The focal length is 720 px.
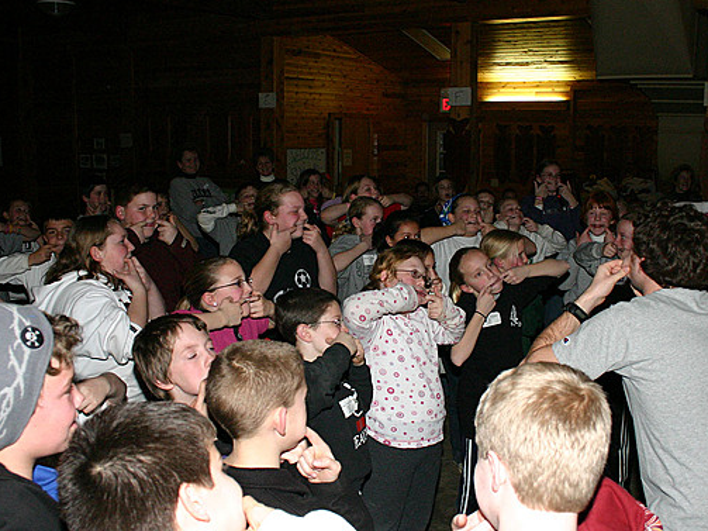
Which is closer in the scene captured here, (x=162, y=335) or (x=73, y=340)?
(x=73, y=340)

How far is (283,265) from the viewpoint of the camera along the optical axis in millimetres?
4128

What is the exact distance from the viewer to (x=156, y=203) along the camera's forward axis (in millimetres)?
4703

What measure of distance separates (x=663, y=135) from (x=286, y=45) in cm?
586

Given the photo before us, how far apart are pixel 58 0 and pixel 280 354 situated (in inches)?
368

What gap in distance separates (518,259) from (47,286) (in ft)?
8.23

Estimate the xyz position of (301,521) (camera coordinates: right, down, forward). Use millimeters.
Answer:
(-85, 422, 1194)

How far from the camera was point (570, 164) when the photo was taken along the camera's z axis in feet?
42.2

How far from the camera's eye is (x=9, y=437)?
1558 mm

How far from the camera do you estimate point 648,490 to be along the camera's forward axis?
7.08 ft

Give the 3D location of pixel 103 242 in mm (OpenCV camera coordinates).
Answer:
(-1145, -103, 3368)

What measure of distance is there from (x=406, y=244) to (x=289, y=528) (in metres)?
2.43

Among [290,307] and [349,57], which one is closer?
[290,307]

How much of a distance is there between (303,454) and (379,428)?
3.81ft

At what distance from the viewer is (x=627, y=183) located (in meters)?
10.9

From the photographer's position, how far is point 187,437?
4.37 ft

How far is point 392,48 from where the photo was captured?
13.6m

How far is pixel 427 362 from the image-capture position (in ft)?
10.8

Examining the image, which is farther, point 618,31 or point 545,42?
point 545,42

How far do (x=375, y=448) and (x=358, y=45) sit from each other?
1146 centimetres

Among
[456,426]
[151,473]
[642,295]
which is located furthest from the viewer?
[456,426]

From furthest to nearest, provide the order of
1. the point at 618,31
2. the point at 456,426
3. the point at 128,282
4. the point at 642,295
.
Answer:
the point at 618,31 → the point at 456,426 → the point at 128,282 → the point at 642,295

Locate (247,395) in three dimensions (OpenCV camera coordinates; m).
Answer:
(-0.29, 0.35, 1.97)
